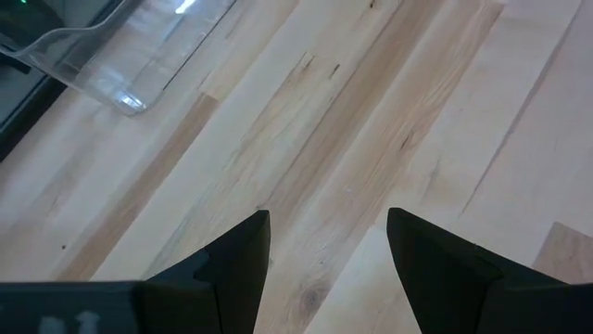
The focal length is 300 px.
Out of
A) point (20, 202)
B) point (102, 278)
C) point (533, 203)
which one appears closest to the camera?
point (533, 203)

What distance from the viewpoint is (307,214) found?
8.57 inches

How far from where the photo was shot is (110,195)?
0.281 m

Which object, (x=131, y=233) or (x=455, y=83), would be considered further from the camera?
(x=131, y=233)

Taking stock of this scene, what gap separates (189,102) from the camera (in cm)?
29.6

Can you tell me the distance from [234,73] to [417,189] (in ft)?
0.656

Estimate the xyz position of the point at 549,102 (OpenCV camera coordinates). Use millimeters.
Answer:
(166, -45, 197)

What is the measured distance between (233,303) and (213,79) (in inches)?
10.60

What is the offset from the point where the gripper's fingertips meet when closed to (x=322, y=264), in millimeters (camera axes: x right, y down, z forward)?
(6, 45, 92)

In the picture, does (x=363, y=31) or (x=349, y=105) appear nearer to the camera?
(x=349, y=105)

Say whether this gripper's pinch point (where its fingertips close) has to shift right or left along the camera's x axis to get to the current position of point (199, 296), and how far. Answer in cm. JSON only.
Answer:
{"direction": "left", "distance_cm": 2.7}

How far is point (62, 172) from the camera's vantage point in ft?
1.028

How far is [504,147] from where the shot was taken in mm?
195

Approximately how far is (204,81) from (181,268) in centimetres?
27.1

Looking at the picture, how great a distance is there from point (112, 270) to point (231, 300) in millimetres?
238

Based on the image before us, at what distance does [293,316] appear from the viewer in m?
0.195

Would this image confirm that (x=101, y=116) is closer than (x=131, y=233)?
No

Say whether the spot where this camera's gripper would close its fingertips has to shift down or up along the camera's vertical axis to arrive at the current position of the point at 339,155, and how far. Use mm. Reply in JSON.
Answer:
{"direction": "up", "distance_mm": 30}

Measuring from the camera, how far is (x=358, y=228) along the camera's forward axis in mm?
204

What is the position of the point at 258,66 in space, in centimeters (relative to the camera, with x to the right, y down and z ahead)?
(-3.9, -9.9, 28.7)

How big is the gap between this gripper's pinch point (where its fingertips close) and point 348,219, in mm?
102

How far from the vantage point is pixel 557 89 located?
19.8 cm

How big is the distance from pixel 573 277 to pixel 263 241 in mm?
177

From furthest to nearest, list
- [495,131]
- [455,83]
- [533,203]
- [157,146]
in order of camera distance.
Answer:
1. [157,146]
2. [455,83]
3. [495,131]
4. [533,203]

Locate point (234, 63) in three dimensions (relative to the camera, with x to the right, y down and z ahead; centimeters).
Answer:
(-6.4, -10.6, 29.8)

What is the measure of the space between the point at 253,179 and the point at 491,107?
182 mm

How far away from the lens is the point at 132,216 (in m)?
0.264
